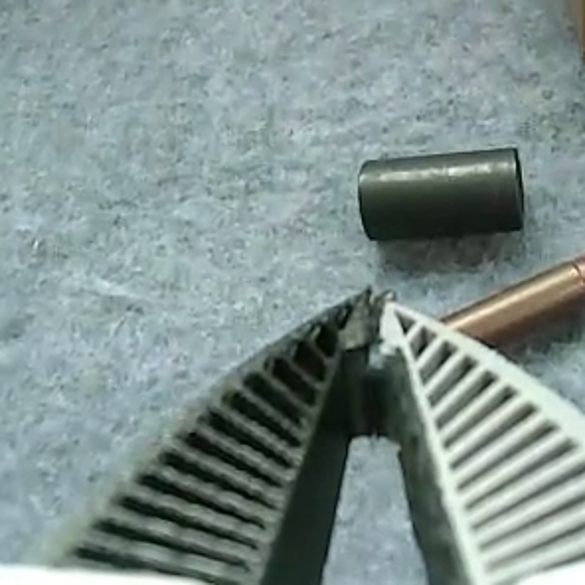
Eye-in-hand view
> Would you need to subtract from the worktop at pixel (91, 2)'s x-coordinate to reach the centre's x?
No.
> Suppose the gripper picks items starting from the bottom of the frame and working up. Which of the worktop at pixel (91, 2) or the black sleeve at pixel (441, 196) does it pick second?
The worktop.
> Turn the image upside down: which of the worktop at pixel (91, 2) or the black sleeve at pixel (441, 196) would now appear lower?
The worktop.
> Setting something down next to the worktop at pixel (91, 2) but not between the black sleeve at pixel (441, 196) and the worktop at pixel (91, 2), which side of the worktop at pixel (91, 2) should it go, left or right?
Left.
